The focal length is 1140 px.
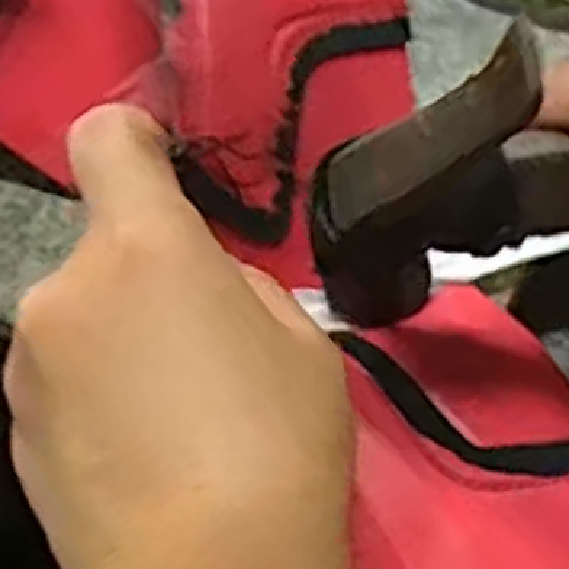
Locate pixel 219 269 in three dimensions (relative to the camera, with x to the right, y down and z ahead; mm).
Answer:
(-13, -3, 239)

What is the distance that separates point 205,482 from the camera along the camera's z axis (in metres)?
0.215

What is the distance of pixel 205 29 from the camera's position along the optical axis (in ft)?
1.007

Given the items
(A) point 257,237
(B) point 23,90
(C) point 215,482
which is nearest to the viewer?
(C) point 215,482

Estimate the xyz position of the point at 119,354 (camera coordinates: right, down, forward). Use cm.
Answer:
(-3.2, 1.4, 22.9)

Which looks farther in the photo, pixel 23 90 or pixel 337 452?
pixel 23 90

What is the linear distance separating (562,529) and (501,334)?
2.29 inches

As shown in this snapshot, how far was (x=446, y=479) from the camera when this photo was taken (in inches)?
10.30

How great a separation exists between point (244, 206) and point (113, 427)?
0.104 metres

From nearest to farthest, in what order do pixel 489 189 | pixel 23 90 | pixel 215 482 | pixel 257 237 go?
pixel 215 482
pixel 489 189
pixel 257 237
pixel 23 90

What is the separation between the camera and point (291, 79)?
32.1cm

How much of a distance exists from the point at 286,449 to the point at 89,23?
7.37 inches

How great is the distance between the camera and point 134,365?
0.744 feet

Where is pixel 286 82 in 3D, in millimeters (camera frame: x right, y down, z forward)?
(1, -55, 320)

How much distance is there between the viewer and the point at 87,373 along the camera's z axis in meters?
0.230

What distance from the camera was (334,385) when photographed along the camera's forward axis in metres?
0.241

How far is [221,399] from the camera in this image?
0.221m

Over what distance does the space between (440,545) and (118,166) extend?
10.9 cm

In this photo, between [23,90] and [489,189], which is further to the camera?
[23,90]

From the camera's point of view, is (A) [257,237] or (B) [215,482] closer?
(B) [215,482]

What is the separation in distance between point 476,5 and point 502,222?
12.7cm

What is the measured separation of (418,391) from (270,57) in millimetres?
103

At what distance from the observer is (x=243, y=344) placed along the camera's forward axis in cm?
22.8
